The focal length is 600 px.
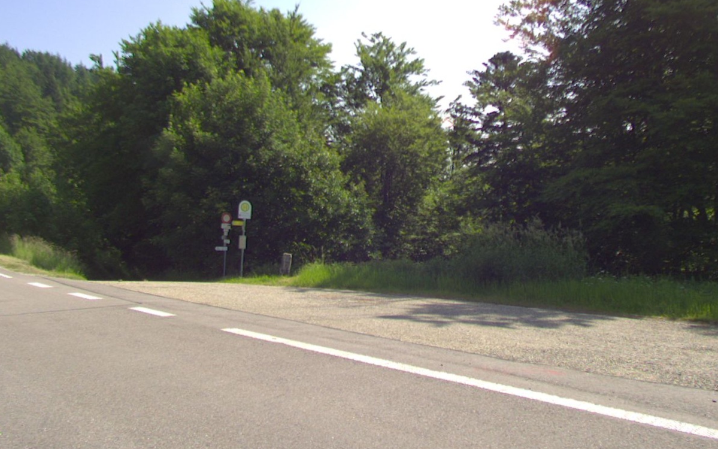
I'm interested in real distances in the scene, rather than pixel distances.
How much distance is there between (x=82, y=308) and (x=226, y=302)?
2.94m

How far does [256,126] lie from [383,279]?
10.2 metres

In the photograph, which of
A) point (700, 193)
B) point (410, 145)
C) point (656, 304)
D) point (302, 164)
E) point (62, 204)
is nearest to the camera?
point (656, 304)

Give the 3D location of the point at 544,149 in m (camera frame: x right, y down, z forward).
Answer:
(10.95, -4.30, 34.93)

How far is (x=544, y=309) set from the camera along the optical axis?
47.0ft

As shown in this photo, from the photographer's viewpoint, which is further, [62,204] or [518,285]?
[62,204]

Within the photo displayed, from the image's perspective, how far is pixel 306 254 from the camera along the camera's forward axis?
25.0 m

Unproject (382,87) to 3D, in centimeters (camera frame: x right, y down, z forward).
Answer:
(159, -887, 3957)

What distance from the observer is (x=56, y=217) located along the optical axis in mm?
35534

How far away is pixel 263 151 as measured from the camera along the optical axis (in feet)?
81.8

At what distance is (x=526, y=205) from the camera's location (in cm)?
3673

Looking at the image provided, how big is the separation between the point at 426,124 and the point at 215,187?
13.7 meters

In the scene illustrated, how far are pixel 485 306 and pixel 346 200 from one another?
1260 cm

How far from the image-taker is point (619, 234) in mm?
22715

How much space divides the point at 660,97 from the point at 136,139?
2775cm

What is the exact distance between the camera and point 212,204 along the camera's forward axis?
24881mm

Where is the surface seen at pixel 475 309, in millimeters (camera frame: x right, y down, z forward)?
(2562, 1803, 13105)

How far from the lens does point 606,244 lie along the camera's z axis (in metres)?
22.7

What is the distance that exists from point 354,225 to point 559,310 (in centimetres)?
1339

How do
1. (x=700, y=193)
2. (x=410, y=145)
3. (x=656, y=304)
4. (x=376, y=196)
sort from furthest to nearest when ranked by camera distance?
(x=376, y=196)
(x=410, y=145)
(x=700, y=193)
(x=656, y=304)

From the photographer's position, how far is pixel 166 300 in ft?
42.7

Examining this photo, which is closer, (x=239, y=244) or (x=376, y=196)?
(x=239, y=244)

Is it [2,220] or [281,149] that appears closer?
[281,149]
